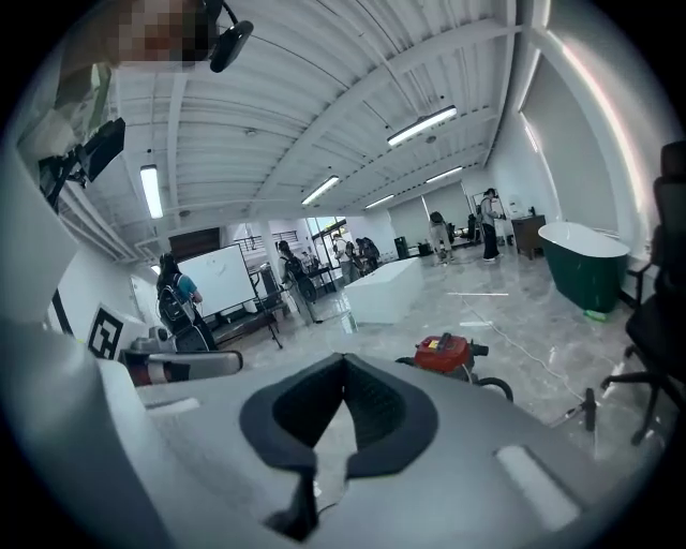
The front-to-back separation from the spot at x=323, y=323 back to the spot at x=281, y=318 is 0.91m.
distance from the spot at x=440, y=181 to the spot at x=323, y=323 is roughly 5.49m
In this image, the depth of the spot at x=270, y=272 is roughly 4.29m.
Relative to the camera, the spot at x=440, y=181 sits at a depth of 4.45m.
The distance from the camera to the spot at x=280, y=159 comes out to 2.34m.
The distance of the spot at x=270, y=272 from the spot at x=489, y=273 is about 5.08m.
